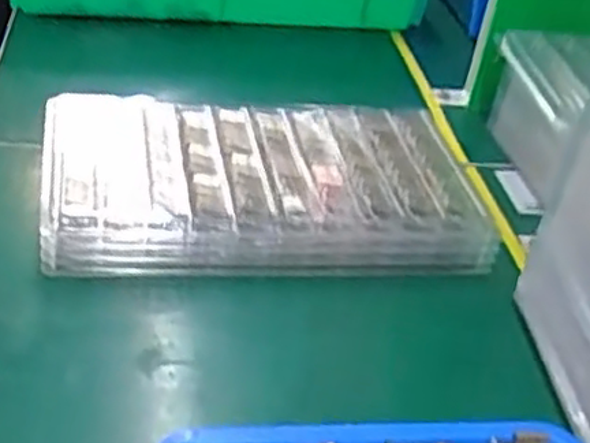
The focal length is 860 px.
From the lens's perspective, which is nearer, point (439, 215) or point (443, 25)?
point (439, 215)

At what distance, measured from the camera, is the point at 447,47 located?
941mm

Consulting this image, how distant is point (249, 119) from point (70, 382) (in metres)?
0.266

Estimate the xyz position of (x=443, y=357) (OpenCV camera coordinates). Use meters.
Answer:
(0.092, 0.085, 0.543)

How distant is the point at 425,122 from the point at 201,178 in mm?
193

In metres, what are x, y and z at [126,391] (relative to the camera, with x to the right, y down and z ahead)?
(-0.093, 0.094, 0.465)

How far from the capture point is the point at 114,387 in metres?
0.465

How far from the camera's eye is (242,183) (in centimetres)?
59.0

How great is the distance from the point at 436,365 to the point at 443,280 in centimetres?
6.4

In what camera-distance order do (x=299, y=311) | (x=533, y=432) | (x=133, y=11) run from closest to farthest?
(x=533, y=432) < (x=299, y=311) < (x=133, y=11)

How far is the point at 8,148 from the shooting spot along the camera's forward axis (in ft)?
2.161

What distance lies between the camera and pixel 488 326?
0.558m

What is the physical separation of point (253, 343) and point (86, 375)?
4.29 inches

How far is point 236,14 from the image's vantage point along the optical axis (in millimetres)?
931

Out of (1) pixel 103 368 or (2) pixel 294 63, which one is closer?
(1) pixel 103 368

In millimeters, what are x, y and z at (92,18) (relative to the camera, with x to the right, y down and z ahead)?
(-208, -208, 887)

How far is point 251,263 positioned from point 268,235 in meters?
0.020

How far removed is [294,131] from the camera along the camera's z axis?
64.2cm

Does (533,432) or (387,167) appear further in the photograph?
(387,167)

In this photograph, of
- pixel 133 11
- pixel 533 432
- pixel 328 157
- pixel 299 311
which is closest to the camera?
pixel 533 432

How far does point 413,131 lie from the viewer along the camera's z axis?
2.209 feet

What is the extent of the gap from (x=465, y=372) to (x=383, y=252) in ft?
0.308

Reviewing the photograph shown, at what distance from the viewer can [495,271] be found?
585mm
